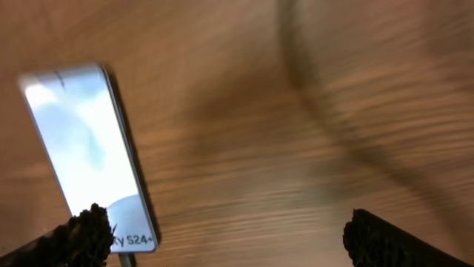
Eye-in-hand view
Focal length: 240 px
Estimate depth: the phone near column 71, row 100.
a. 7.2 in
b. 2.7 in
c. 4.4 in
a
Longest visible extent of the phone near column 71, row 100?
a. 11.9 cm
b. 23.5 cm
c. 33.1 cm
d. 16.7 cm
d
